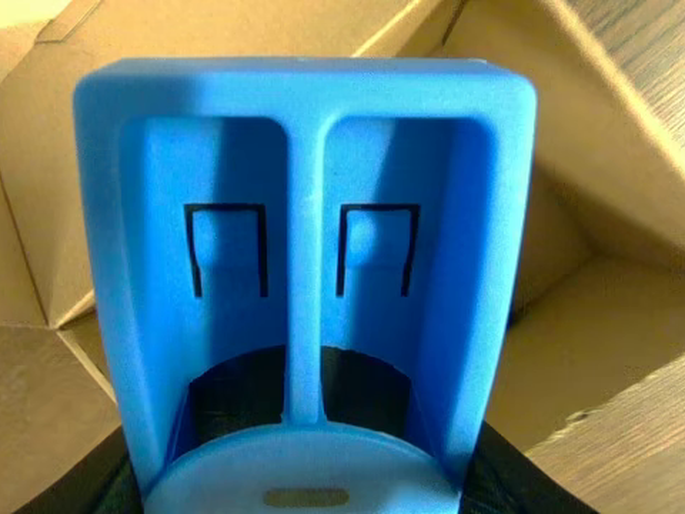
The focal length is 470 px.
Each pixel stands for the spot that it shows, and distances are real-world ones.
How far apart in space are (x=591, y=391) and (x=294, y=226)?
0.463ft

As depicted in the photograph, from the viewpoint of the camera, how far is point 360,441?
67mm

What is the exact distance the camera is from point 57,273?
159mm

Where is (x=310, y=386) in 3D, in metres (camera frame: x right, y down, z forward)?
(-0.004, 0.018, 0.063)

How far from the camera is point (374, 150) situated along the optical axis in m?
0.06

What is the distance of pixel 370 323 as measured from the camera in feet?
0.24

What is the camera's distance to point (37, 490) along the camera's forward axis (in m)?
0.29

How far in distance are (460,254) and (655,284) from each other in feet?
0.51

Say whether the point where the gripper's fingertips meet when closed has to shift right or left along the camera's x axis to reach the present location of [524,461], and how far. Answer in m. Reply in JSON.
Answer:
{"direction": "right", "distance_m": 0.035}

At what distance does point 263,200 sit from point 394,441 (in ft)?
0.13

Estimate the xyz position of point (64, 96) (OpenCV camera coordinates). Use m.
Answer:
(-0.115, -0.067, 0.182)

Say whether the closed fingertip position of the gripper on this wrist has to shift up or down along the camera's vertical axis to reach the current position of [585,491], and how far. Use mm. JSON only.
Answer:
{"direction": "down", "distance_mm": 96}

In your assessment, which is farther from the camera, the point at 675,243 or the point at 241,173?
the point at 675,243

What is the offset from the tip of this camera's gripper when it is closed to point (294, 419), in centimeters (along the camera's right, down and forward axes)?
(0.2, -1.1, -3.0)

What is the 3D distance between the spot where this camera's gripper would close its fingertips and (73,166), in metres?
0.14

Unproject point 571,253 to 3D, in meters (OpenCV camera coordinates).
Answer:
(0.114, -0.002, 0.241)

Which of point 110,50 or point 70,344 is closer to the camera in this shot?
point 70,344

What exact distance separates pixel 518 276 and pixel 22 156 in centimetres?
23.7

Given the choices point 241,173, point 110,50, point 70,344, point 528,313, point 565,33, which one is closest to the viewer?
point 241,173

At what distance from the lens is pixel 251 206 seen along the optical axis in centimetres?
6.4

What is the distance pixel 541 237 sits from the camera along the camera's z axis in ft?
0.79

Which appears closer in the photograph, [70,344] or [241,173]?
[241,173]

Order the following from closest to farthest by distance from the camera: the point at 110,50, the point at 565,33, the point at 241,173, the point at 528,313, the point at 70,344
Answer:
the point at 241,173, the point at 565,33, the point at 70,344, the point at 110,50, the point at 528,313

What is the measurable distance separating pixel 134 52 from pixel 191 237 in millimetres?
147

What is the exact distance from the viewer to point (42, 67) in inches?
7.60

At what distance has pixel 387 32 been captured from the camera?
5.34 inches
